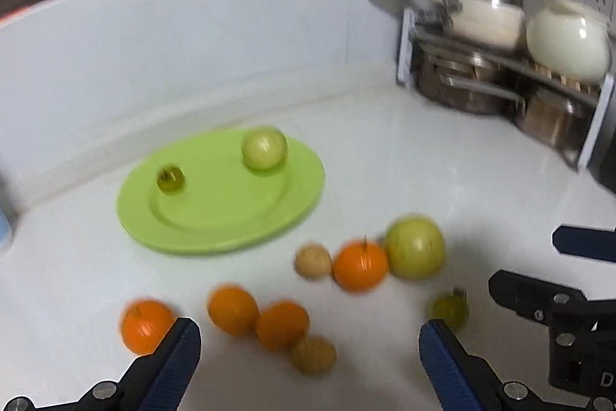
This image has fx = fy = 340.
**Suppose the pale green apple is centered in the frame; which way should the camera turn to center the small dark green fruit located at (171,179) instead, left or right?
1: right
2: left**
2

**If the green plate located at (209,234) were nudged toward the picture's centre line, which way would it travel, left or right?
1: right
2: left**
1

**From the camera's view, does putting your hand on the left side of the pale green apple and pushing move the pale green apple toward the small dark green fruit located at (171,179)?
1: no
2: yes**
1

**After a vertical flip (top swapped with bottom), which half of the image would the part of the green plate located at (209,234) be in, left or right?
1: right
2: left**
2

